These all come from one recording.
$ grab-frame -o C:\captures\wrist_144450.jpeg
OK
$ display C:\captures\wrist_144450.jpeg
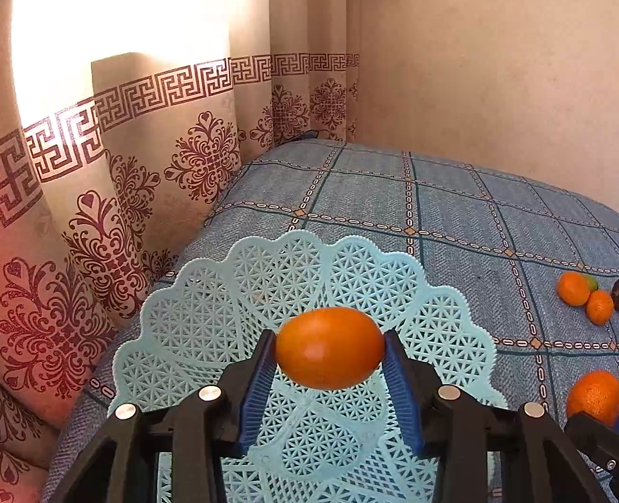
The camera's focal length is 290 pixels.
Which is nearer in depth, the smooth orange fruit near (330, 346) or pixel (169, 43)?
The smooth orange fruit near (330, 346).

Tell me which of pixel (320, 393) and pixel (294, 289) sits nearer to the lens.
Pixel (320, 393).

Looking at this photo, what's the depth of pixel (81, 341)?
6.6 inches.

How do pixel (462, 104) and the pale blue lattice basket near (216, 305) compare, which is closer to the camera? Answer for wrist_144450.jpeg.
The pale blue lattice basket near (216, 305).

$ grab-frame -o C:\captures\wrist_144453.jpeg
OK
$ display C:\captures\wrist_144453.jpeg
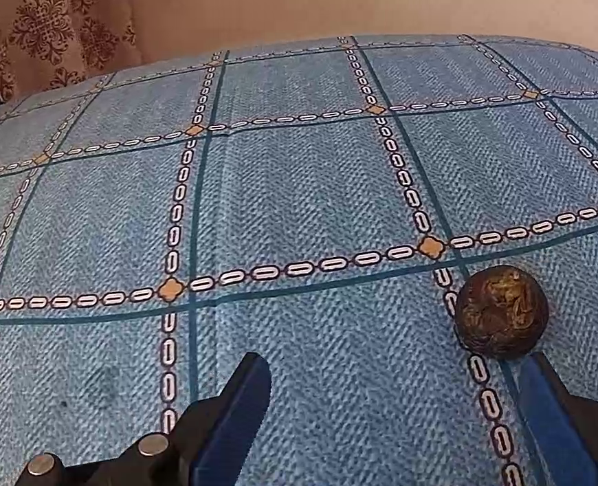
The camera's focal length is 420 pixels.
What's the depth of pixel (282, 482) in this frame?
5.3 inches.

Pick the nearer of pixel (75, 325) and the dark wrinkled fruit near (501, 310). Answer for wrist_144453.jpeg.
The dark wrinkled fruit near (501, 310).

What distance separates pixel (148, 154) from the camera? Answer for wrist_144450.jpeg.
13.3 inches.

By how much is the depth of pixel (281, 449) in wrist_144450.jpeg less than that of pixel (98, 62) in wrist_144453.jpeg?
28.6 inches.

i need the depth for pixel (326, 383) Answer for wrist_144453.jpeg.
6.3 inches.

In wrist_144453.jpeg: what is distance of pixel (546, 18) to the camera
33.8 inches.

